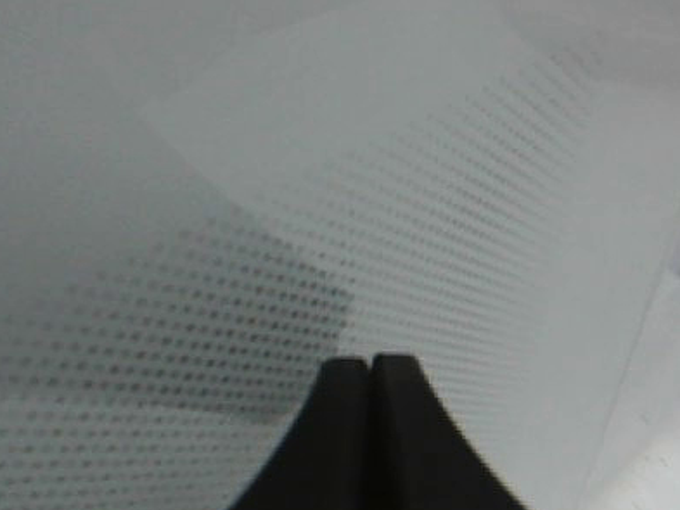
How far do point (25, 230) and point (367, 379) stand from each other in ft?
0.147

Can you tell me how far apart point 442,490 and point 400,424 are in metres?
0.013

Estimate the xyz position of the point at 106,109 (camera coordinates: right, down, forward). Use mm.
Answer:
(-25, -16, 91)

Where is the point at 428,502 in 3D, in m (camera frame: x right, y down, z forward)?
(0.008, 0.023, 0.082)

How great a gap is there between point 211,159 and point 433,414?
4.0cm

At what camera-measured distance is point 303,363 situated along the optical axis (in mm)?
138

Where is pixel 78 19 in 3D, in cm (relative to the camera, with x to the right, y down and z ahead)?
(-2.6, -2.3, 8.4)

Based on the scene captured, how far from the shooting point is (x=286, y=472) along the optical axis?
0.088 m

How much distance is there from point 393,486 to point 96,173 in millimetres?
46

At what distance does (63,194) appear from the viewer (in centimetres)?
9.3

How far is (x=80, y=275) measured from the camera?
0.327 ft

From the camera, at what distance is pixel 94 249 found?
0.099 metres

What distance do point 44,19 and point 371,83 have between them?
48 mm

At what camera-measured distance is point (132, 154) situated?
0.096 meters

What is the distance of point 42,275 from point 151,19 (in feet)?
0.101

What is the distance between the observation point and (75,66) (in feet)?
0.284

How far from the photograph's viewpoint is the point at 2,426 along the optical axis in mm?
103

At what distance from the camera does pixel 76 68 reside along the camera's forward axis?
87mm
